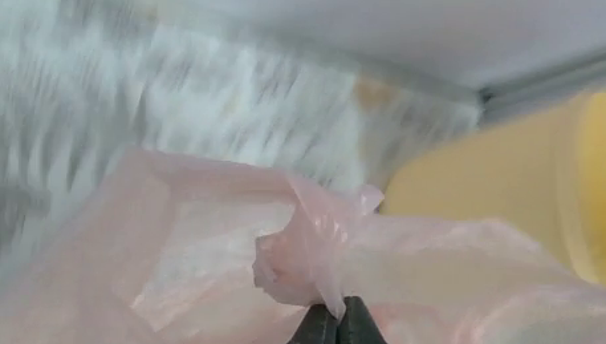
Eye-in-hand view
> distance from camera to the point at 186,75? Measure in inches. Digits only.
21.2
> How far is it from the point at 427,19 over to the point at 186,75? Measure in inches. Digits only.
10.8
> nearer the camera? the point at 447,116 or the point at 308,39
point at 308,39
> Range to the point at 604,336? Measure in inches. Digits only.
11.9
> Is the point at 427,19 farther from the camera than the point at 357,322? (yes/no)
yes
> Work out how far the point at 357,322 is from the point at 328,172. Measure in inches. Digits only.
20.3
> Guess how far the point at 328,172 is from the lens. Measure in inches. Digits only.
24.8
